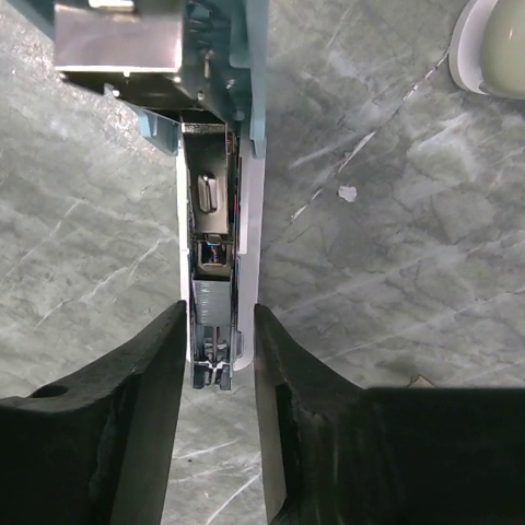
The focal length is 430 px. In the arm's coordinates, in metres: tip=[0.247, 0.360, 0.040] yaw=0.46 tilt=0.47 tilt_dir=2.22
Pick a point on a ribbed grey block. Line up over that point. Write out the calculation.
Ribbed grey block: pixel (211, 294)
Where the gripper would land: (217, 313)
Gap right in the image ≈ -0.002 m
Gap up in the image ≈ 0.009 m
Image right, in the arm's axes = (cos(yaw), sin(yaw)) = (cos(0.46), sin(0.46)) = (0.896, 0.444)
Image up, in the arm's axes = (-sin(yaw), cos(yaw)) = (-0.444, 0.896)
Move = gap right × image right + gap up × image up = -0.002 × (0.896, 0.444) + 0.009 × (-0.444, 0.896) = (-0.006, 0.007) m
Target = tip + move = (0.247, 0.360) + (-0.006, 0.007) = (0.241, 0.367) m
Length of the move = √((-0.006)² + 0.007²) = 0.009 m
Lined up already (within 0.02 m)? 0.009 < 0.02, so yes
